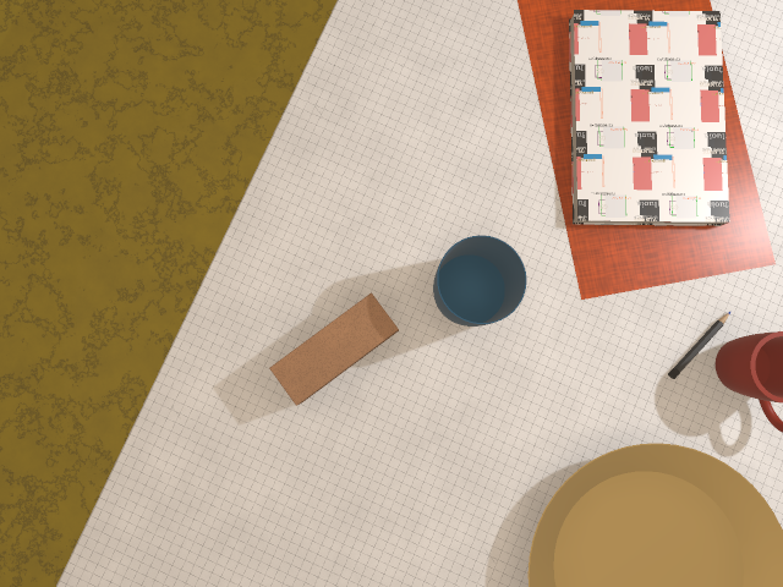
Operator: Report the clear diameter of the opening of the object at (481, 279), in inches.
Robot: 3.3 in
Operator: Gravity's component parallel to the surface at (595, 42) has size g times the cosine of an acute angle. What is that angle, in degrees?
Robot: 90 degrees
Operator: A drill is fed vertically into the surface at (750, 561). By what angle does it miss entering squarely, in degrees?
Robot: 42 degrees
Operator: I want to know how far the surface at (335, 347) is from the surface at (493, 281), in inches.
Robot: 7.5 in
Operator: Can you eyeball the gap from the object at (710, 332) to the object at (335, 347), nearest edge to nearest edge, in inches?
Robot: 11.8 in
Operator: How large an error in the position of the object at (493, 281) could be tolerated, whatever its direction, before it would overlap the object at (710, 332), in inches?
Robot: 7.7 in
